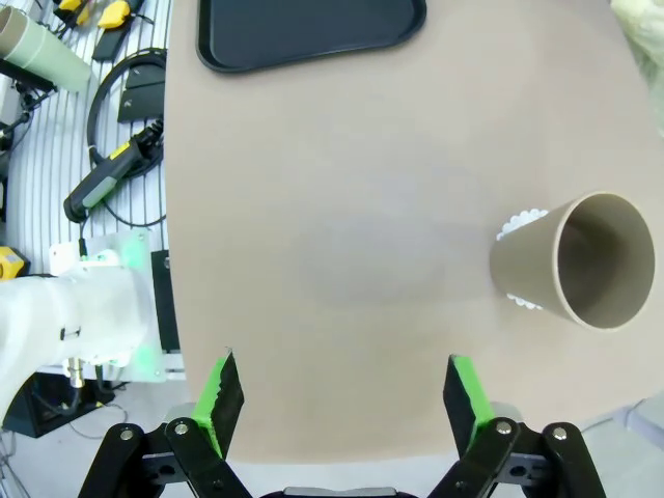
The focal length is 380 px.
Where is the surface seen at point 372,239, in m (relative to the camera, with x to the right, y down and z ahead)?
(0.037, -0.020, 0.359)

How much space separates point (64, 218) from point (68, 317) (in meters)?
0.29

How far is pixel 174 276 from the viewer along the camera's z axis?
38.1cm

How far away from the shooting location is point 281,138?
0.37 m

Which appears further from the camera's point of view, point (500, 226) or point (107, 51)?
point (107, 51)

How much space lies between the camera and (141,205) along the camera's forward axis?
545 mm

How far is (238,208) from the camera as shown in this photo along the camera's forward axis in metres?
0.37

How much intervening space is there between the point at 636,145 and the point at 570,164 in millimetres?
110

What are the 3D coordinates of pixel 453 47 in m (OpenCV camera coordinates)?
(0.130, -0.231, 0.350)

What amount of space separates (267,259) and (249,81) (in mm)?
197

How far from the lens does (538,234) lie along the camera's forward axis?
0.22 meters

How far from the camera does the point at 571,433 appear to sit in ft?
0.26

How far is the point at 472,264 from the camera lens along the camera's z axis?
1.141 feet

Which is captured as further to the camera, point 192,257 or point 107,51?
point 107,51

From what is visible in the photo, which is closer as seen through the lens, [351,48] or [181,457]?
[181,457]

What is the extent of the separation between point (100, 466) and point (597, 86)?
20.24 inches

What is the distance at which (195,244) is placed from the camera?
37.9 centimetres
